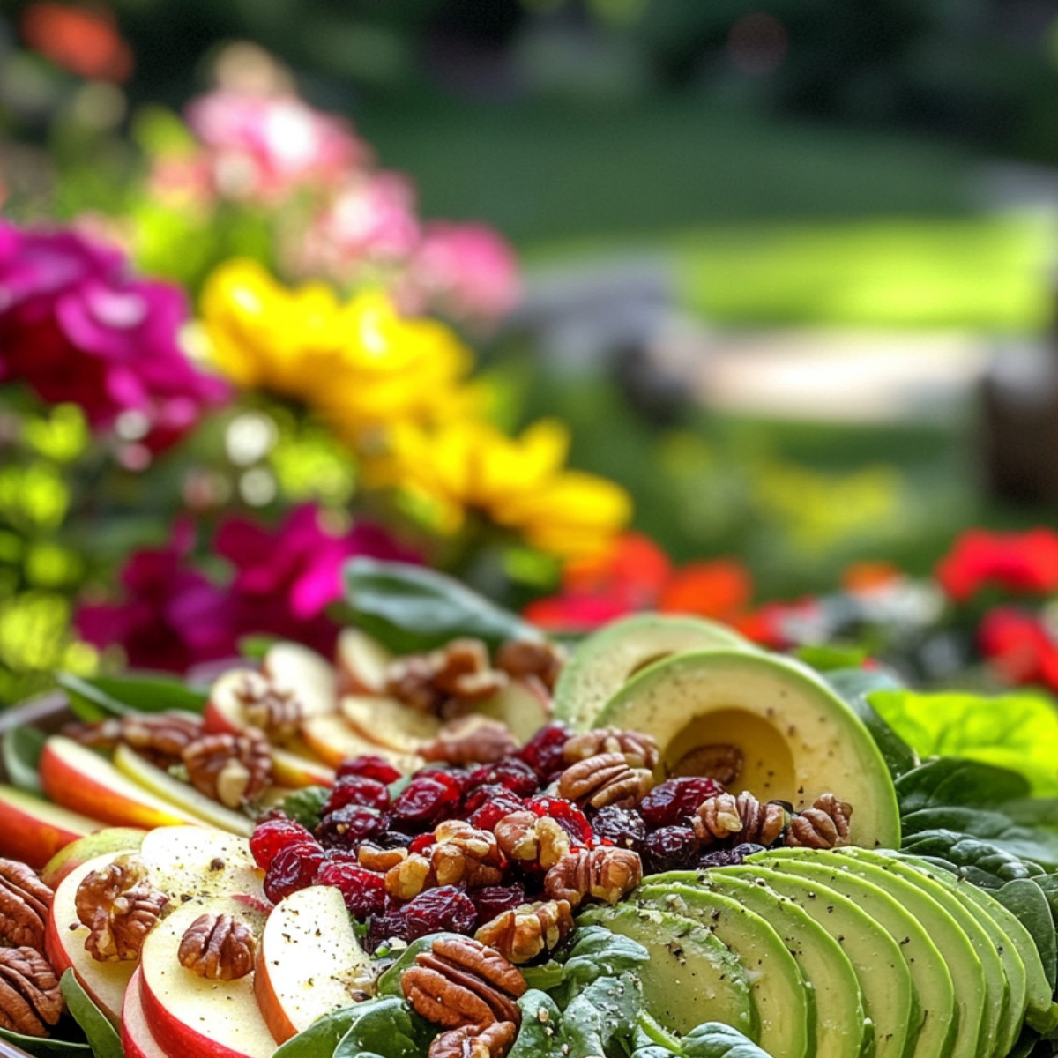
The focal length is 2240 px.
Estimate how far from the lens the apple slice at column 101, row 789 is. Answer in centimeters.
64.4 cm

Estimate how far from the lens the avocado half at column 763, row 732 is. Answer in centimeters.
62.9 cm

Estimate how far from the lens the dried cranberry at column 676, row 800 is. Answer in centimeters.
59.5 cm

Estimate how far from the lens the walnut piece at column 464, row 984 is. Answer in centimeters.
53.2 cm

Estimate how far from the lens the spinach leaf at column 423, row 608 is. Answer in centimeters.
75.1 cm

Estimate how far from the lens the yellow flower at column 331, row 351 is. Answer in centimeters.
83.9 cm

